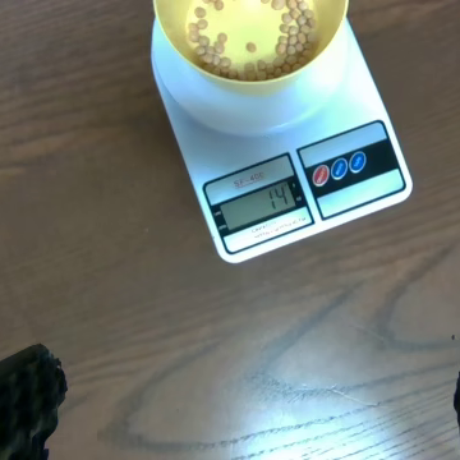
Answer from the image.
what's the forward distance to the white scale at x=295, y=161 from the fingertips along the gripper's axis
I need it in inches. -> 8.8 in
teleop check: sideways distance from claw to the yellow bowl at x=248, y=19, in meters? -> left: 0.011 m
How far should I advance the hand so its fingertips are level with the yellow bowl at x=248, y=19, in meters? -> 0.257 m
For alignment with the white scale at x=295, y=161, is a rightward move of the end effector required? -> yes
